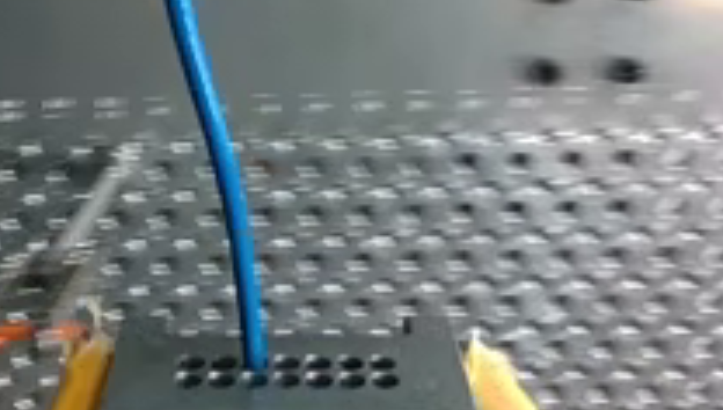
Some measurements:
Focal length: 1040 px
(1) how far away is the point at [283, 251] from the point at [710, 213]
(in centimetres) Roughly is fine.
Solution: 17 cm
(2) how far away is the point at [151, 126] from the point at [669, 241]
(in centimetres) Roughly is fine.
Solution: 21 cm
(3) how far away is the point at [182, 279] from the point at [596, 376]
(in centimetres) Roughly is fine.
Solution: 18 cm
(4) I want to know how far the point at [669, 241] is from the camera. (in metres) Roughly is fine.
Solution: 0.43 m
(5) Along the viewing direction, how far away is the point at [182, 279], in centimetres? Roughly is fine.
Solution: 42 cm
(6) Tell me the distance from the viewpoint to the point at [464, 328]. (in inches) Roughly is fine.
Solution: 17 in
